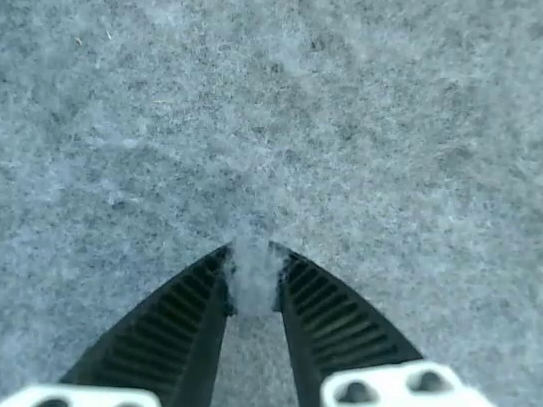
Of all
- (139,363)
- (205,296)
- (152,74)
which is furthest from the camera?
(152,74)

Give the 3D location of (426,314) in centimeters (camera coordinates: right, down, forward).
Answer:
(4.4, 3.1, 13.1)

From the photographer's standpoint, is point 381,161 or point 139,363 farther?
point 381,161

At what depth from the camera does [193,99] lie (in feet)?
0.435

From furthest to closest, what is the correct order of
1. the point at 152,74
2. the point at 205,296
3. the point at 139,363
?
the point at 152,74
the point at 205,296
the point at 139,363

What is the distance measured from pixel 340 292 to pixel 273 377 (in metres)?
0.043

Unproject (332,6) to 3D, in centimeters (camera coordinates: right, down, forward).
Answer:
(1.8, -5.7, 13.1)

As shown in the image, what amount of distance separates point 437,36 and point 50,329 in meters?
0.142

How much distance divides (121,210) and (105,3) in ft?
0.204

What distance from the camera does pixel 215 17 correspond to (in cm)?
13.2

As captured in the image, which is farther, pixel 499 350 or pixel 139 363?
pixel 499 350

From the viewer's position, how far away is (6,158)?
0.135 metres

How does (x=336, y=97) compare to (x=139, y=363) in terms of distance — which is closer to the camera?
(x=139, y=363)

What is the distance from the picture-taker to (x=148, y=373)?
0.084m

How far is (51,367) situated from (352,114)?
0.116m

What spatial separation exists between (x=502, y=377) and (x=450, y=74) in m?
0.087

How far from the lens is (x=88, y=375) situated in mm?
80

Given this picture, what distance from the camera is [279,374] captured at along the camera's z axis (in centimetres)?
13.2

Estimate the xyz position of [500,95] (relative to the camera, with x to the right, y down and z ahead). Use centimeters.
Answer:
(6.5, -3.1, 13.0)

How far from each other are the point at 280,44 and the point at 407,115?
1.67 inches

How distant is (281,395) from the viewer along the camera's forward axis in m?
0.132

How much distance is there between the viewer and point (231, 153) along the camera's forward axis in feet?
0.434

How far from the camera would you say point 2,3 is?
135mm
